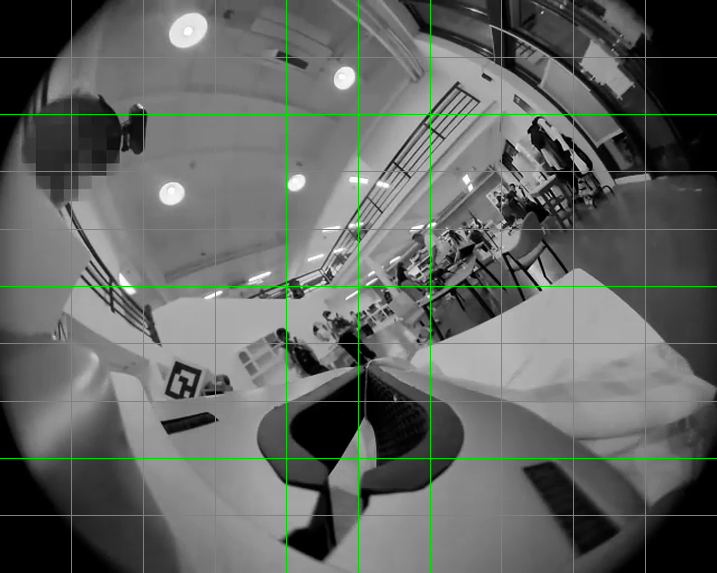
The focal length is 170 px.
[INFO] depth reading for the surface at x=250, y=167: 3.37 m
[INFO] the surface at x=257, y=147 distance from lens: 3.04 m
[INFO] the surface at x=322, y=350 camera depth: 3.83 m
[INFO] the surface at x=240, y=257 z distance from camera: 5.58 m
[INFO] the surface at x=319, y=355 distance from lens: 3.70 m
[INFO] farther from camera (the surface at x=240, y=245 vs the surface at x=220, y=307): The surface at x=240, y=245
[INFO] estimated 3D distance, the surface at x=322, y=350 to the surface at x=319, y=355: 0.14 m
